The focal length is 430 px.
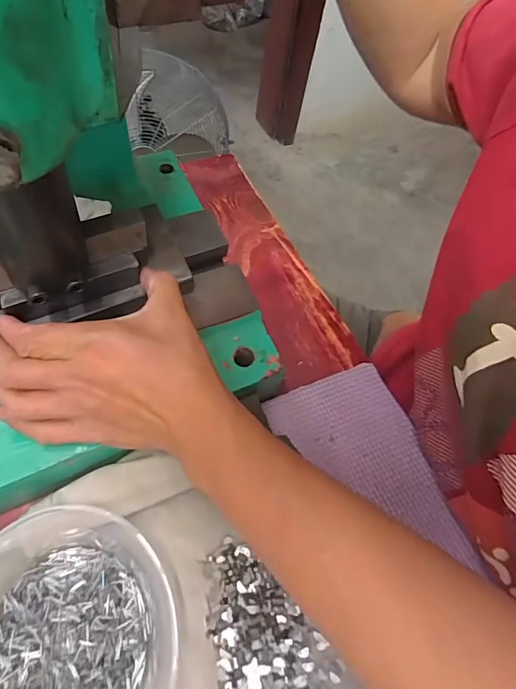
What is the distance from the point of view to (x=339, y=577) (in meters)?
0.222

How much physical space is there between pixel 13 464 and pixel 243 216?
0.307 meters

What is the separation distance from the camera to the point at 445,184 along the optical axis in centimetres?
161.8

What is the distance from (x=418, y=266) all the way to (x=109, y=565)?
1.250 m

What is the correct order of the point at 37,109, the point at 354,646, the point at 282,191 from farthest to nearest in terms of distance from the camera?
the point at 282,191 > the point at 354,646 > the point at 37,109

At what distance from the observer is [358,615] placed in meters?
0.220

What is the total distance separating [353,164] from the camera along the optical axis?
159.1 centimetres

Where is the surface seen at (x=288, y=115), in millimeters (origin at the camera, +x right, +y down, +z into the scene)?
(121, -933, 1537)

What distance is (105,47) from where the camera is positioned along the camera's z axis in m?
0.140

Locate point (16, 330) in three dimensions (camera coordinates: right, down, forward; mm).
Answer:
(-141, -13, 242)

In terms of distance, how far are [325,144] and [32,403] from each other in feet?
5.596

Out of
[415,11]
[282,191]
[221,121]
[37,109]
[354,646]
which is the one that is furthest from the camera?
[282,191]

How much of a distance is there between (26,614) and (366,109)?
1827 millimetres

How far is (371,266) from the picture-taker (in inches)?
52.61

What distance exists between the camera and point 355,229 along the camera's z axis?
1.405m

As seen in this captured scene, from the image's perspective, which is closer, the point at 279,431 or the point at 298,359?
the point at 279,431

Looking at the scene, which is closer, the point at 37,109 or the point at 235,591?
the point at 37,109

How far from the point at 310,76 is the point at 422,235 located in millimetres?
701

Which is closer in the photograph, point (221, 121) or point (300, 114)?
point (221, 121)

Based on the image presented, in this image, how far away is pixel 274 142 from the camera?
1.608 metres

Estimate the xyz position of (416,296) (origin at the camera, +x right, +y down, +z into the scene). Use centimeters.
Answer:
(44.9, -17.3, 128.3)

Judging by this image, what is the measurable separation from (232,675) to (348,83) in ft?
5.625

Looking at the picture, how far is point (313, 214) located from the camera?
4.686 ft
